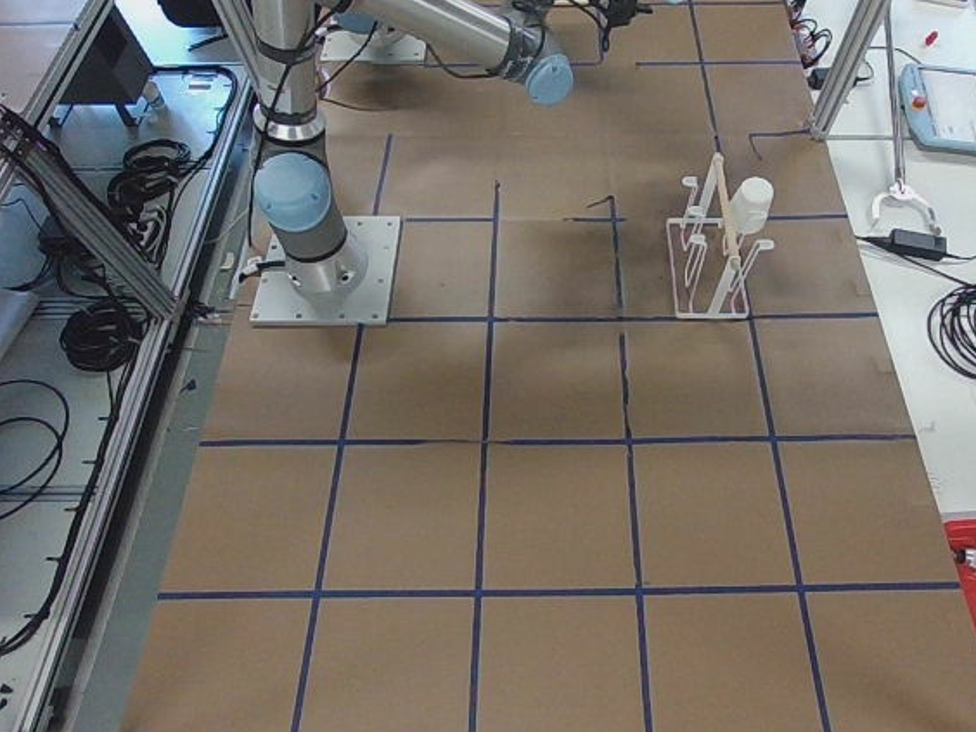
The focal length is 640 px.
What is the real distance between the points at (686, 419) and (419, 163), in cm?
78.7
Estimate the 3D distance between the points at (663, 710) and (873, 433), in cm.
55.4
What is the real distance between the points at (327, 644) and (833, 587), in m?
0.740
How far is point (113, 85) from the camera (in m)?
2.222
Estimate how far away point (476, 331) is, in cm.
116.9
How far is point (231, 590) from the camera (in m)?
0.952
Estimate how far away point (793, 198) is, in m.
1.317
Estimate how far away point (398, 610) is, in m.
0.934
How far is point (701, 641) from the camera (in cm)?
91.1
